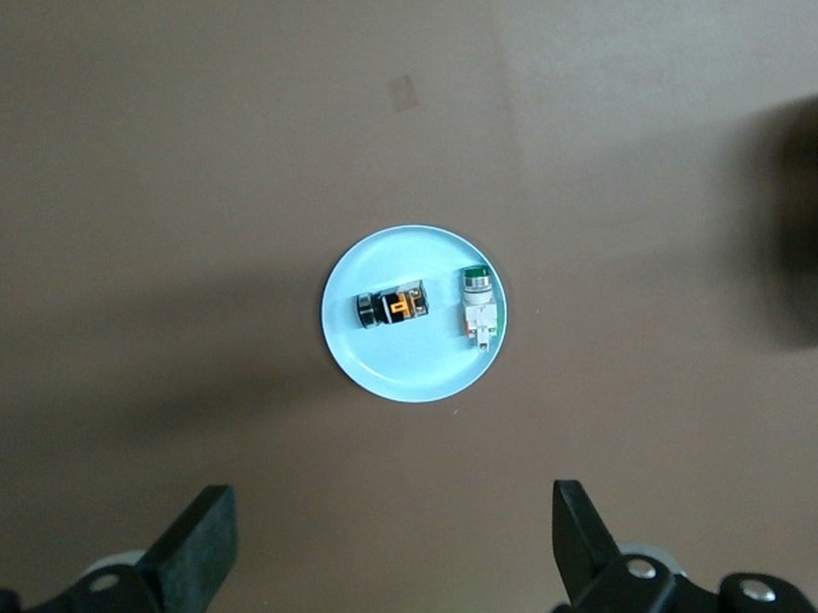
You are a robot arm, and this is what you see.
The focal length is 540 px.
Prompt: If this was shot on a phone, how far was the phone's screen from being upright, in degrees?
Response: 74 deg

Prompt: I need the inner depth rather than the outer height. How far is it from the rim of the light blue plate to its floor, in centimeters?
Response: 1.3 centimetres

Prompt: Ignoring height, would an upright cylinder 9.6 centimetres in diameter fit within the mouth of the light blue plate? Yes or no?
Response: Yes

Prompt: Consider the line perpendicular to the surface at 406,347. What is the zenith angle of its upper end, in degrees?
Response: 2 deg

